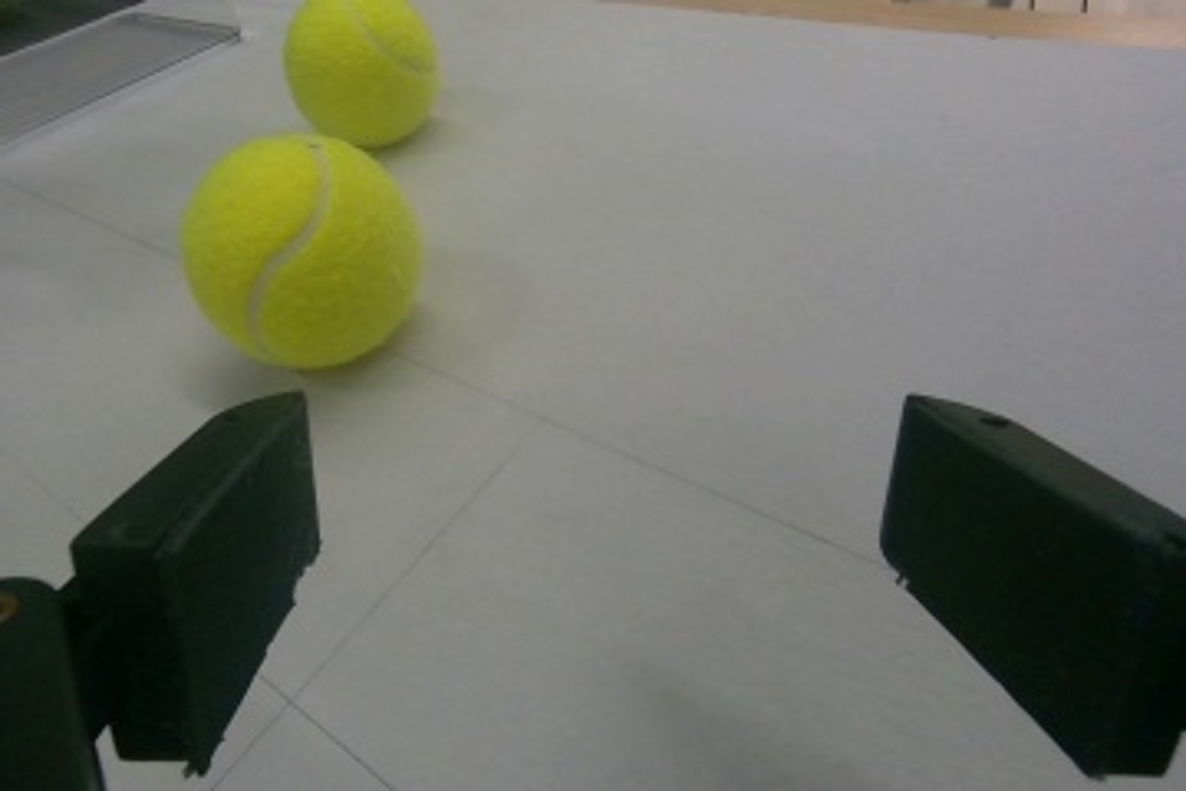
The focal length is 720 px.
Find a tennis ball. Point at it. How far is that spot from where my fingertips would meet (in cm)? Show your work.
Where the fingertips would meet: pixel (588, 450), depth ≈ 11.2 cm
Tennis ball: pixel (304, 248), depth ≈ 18.0 cm
Ahead = object depth − fingertip depth = 18.0 − 11.2 = 6.8 cm
Right of the fingertips ≈ -6.6 cm
Down from the fingertips ≈ -4.6 cm
Total distance = √(ahead² + right² + down²) = √(6.8² + (-6.6)² + (-4.6)²) = 10.5 cm
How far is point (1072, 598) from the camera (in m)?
0.07
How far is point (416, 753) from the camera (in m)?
0.14
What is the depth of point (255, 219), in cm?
17.8
